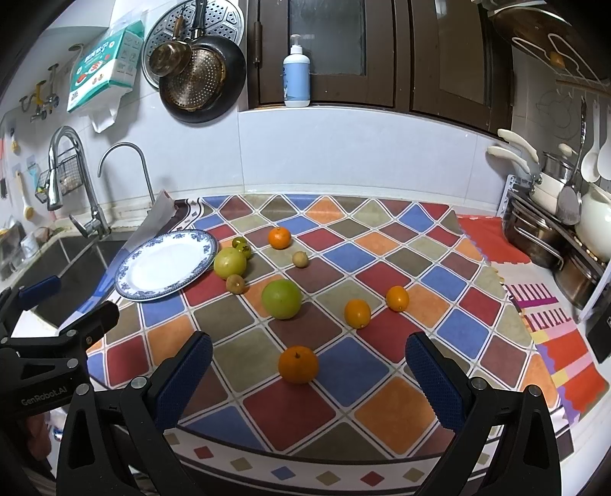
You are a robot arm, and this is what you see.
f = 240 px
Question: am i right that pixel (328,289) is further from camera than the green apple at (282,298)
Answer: Yes.

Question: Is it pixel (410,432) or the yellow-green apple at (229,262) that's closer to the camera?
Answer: pixel (410,432)

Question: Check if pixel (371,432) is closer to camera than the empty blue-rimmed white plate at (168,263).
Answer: Yes.

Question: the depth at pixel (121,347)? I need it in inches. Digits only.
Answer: 9.2

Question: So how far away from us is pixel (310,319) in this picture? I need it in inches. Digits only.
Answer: 11.6

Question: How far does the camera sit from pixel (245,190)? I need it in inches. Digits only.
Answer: 22.1

